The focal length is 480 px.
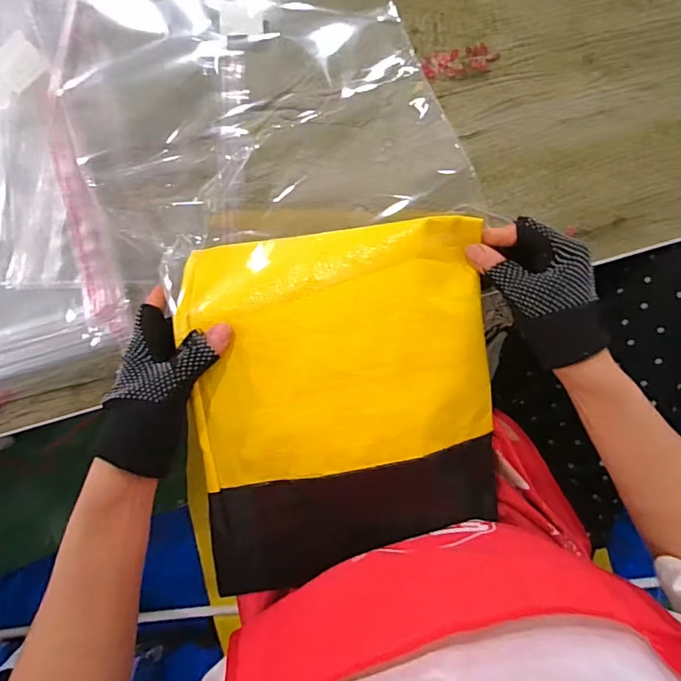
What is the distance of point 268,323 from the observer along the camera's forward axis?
370 millimetres

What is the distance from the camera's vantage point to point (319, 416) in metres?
0.368

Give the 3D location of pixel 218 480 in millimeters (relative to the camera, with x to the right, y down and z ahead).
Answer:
(-91, 104, 385)

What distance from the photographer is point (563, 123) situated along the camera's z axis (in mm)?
426

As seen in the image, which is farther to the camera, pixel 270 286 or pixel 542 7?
pixel 542 7

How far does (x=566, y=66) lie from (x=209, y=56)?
13.08 inches

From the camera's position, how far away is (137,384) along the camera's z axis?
348 millimetres

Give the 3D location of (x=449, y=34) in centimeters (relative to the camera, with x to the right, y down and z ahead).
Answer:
(10.3, -28.8, 42.5)

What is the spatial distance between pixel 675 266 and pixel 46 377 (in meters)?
0.590

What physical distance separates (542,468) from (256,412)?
11.76 inches

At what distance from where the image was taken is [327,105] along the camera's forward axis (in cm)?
43.0

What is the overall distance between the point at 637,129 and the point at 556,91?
3.30 inches

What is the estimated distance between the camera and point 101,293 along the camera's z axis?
0.449 m

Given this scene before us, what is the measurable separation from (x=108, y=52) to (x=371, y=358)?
35.7 cm

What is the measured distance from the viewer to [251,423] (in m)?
0.369

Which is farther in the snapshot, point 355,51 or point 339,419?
point 355,51

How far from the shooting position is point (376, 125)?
43.3 cm

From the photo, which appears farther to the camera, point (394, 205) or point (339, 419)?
point (394, 205)

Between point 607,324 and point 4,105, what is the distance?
59.2 centimetres

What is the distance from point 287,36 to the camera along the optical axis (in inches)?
16.82

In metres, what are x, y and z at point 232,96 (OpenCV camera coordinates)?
(-0.099, -0.229, 0.436)
